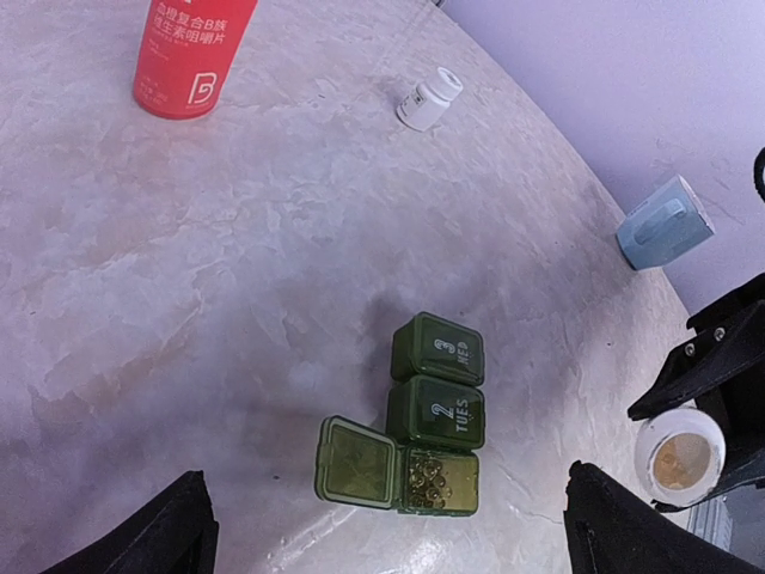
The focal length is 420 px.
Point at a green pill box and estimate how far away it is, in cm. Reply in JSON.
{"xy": [432, 346], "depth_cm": 18.2}
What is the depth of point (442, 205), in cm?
28.8
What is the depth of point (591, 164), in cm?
61.7
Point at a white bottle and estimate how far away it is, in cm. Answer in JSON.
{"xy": [434, 95], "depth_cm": 29.4}
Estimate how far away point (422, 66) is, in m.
0.398
